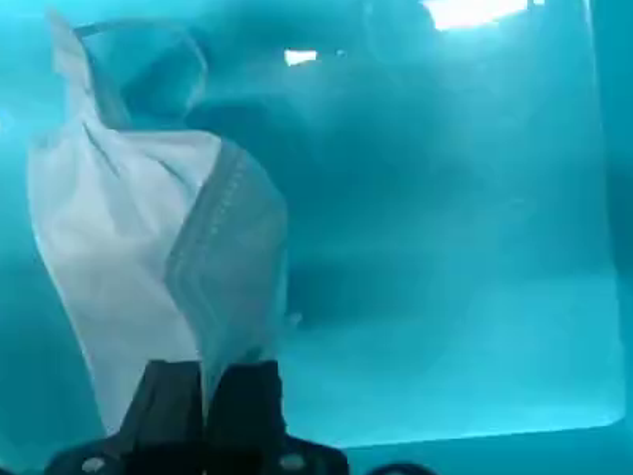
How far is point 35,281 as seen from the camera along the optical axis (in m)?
0.261

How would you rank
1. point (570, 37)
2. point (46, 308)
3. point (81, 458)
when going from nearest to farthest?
point (81, 458), point (570, 37), point (46, 308)

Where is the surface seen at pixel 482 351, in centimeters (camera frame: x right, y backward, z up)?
(6.5, -25.4, -4.5)

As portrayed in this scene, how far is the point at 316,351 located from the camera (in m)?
0.260

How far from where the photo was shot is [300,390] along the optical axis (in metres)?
0.267

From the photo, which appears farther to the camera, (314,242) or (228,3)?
(314,242)

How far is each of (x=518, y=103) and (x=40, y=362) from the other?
0.761ft

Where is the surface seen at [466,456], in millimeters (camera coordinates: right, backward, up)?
(60, -260, -89)

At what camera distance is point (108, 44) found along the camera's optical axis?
8.82 inches

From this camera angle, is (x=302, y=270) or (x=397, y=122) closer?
(x=397, y=122)

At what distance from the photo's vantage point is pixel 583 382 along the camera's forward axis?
0.835 ft

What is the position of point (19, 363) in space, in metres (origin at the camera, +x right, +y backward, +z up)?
(-0.139, -0.276, -0.060)

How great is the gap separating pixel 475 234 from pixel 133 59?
5.78 inches

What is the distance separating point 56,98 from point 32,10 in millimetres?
35

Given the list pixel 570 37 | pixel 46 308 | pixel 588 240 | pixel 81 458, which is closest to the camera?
pixel 81 458

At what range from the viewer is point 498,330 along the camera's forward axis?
25.0 centimetres

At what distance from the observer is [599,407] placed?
25.8 cm

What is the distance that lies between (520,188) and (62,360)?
0.687 ft

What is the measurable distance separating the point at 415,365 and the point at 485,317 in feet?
0.112

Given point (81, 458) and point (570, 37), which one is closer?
point (81, 458)

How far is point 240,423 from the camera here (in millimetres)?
119

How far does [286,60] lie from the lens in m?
0.222

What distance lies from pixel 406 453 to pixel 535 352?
0.068 m
